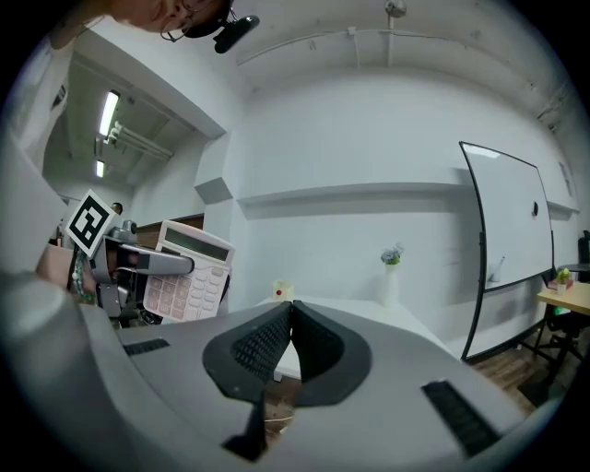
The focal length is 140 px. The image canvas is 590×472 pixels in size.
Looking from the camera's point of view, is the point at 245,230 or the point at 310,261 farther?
the point at 245,230

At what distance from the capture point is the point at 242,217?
122.8 centimetres

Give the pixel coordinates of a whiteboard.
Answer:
(516, 241)

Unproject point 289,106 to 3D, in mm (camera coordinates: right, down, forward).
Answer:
(-84, -1289, 1129)

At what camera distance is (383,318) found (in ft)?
1.819

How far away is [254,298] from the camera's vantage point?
1.122m

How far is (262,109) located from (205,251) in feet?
5.882

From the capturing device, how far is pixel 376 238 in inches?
35.65

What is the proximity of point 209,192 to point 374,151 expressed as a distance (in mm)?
1373

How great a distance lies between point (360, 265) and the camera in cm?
91.1

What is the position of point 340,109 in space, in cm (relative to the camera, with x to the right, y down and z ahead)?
(38.3, -109.2, 96.0)

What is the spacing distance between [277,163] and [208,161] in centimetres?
65.6

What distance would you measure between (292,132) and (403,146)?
893mm

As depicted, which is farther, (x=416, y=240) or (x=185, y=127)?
(x=185, y=127)

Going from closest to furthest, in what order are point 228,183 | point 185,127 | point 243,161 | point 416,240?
point 416,240 → point 228,183 → point 243,161 → point 185,127

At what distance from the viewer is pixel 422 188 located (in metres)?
0.773

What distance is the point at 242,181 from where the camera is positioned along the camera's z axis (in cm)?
112.9

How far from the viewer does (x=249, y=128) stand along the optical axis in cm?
123.4
